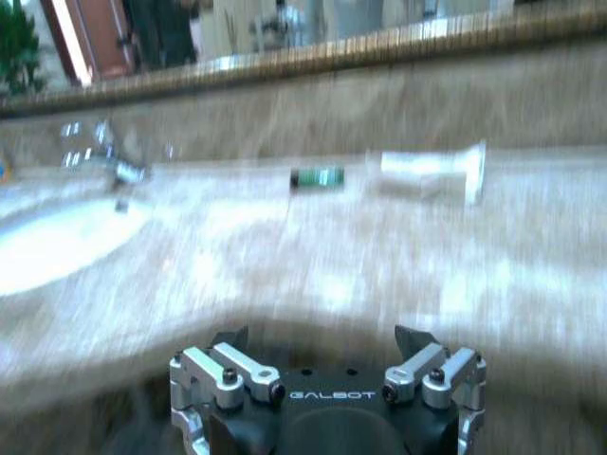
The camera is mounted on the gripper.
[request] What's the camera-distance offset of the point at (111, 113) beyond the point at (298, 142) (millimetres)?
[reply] approx. 150 millimetres
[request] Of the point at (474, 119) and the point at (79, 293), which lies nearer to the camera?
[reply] the point at (79, 293)
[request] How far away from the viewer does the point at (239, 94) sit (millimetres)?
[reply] approx. 698 millimetres
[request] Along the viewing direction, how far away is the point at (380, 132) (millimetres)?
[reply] approx. 625 millimetres
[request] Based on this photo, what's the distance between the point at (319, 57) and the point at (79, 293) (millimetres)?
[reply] approx. 502 millimetres
